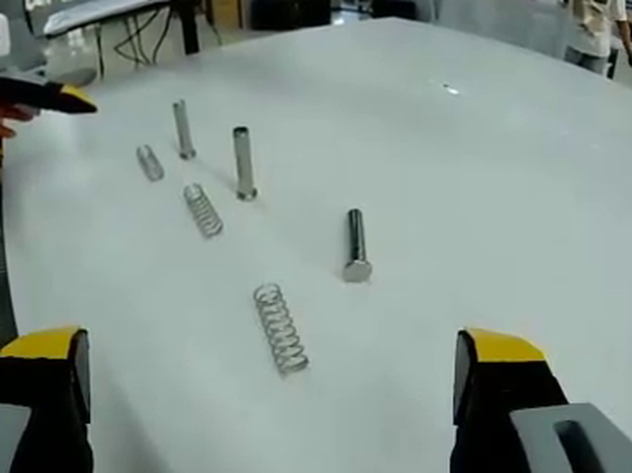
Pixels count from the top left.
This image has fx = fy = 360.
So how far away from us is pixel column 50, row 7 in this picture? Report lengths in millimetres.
3421 mm
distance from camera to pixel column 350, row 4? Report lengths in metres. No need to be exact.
4.91 m
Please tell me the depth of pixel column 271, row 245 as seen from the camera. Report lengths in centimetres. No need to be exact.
24 cm
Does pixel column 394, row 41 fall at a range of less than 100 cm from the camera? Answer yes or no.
Yes
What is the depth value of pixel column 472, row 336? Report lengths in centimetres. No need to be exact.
10 cm
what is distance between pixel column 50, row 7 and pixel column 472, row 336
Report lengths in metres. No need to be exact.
6.08 m
